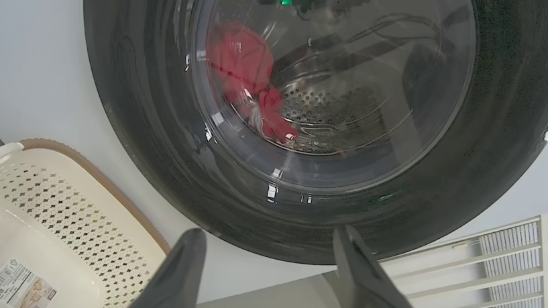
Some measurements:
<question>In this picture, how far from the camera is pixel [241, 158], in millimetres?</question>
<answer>420</answer>
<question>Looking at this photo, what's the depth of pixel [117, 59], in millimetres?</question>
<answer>338</answer>
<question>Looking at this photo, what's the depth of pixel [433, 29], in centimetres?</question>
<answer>34.9</answer>
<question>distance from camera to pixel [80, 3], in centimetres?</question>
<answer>35.3</answer>
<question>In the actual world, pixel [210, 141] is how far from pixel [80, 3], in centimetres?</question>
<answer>19.6</answer>
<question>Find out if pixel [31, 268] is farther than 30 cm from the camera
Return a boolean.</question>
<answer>True</answer>
